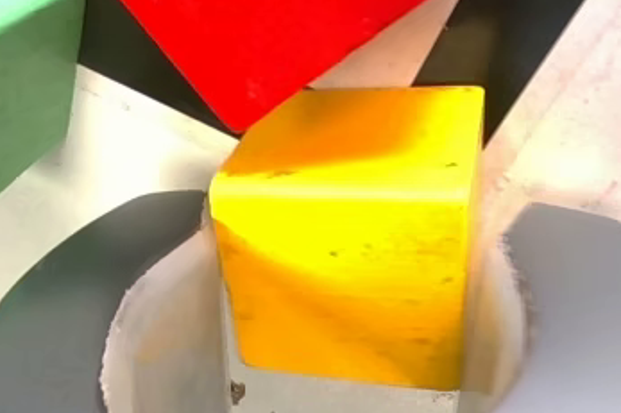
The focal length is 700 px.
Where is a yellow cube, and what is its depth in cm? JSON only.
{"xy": [342, 201], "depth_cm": 10.5}
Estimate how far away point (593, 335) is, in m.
0.075
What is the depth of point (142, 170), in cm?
16.6
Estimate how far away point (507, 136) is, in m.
0.131
